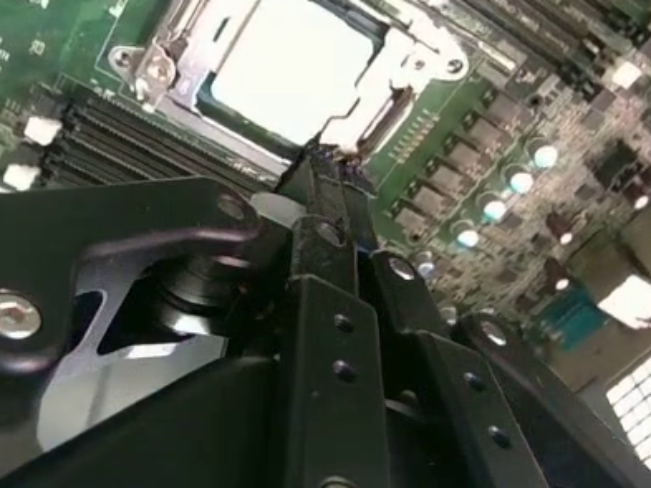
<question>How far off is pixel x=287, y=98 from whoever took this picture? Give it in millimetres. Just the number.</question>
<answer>213</answer>
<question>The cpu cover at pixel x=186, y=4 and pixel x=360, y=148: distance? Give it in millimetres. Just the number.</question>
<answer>76</answer>
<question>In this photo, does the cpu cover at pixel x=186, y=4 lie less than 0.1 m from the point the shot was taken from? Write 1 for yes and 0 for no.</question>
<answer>0</answer>
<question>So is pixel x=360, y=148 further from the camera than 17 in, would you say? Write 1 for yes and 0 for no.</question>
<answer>0</answer>
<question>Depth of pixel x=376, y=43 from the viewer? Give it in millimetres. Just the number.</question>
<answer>207</answer>
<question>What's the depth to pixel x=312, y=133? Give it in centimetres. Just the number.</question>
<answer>22.2</answer>
